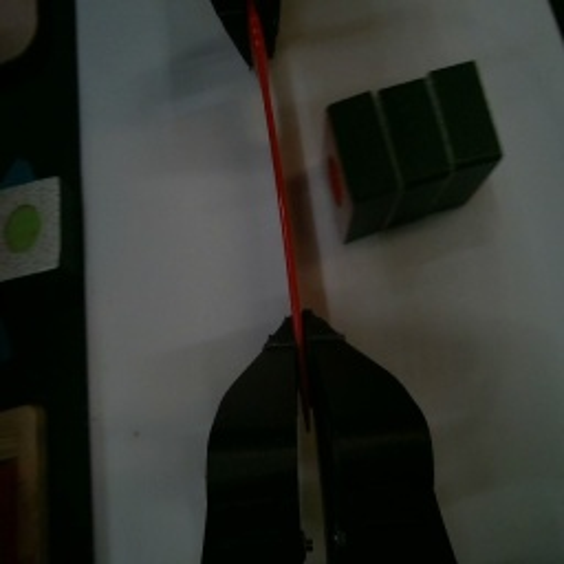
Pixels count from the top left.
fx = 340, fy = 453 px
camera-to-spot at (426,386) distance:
158 mm
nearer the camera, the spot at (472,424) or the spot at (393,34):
the spot at (472,424)
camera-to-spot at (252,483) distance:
72 mm
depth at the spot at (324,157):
170 mm
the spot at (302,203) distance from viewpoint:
174 mm
